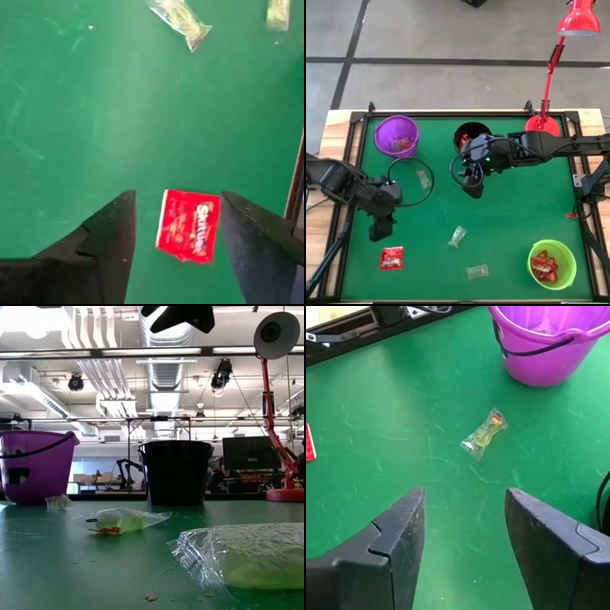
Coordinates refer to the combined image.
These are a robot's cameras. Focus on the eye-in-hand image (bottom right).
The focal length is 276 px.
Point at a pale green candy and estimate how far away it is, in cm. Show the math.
Pixel: (483, 434)
Edges: (468, 452), (503, 415)
Size in pixels = √((503 − 468)² + (452 − 415)²) = 51 px
Actual size ≈ 7.8 cm
Distance = focal length × actual size / size in pixels = 276 × 7.8 / 51 = 42.2 cm
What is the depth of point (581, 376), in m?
0.429
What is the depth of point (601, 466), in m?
0.372
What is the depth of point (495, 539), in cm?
35.4
